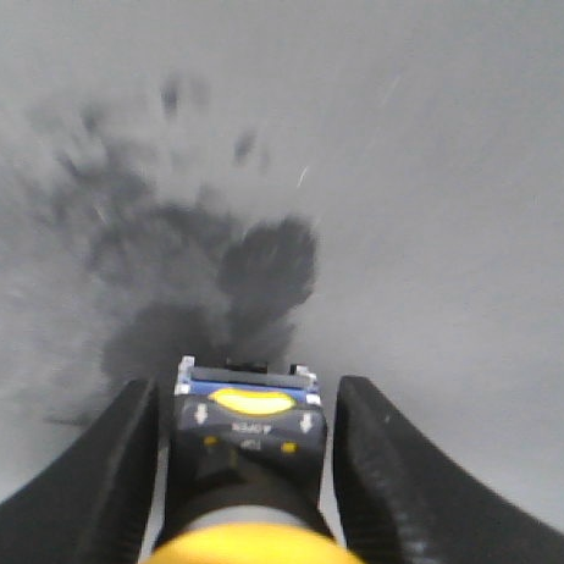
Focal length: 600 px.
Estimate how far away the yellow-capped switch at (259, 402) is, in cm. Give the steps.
Physical size ≈ 1.7 cm
Endpoints: (210, 399), (293, 405)
Size in pixels = sqrt((293 - 210)^2 + (405 - 399)^2) = 83 px
Depth = focal length * physical size / size in pixels = 600 * 1.7 / 83 = 12.3 cm
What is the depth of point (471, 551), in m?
0.065
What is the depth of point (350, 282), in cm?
26.4
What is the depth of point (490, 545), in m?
0.066
